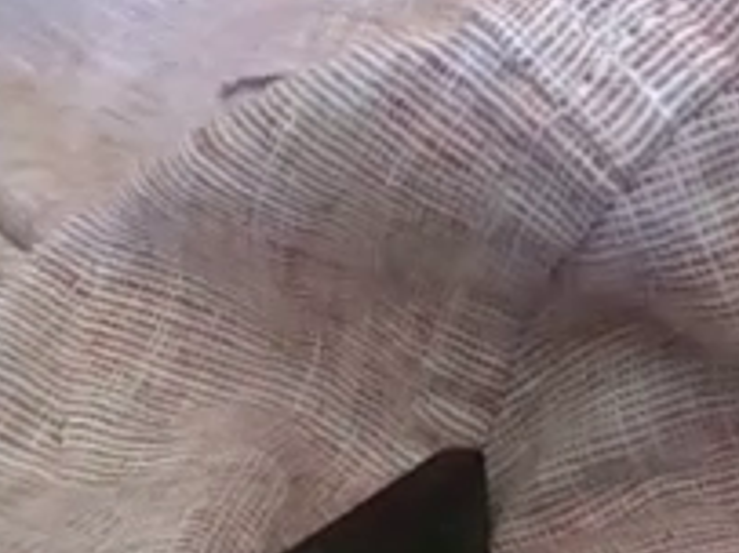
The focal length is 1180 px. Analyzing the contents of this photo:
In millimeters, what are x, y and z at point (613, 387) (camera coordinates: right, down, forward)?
(21, 9, 98)

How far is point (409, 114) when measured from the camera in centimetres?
9.3

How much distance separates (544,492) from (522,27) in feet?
0.129

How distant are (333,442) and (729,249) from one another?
4.5 centimetres

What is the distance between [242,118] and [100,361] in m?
0.030

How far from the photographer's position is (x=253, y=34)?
0.221 meters

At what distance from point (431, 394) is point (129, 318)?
31 mm

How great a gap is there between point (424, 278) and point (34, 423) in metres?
0.041

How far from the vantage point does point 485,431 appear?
106 mm

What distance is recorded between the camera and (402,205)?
0.099 metres

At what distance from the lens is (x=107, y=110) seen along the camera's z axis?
0.721 feet

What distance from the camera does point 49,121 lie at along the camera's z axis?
0.220 meters

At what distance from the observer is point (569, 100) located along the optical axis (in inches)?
3.37

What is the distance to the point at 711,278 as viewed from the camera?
87 mm

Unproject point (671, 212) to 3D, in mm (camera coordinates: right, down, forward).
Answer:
(22, -5, 85)

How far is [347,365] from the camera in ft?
0.371

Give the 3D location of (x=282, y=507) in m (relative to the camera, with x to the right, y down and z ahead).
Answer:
(-0.007, 0.021, 0.111)
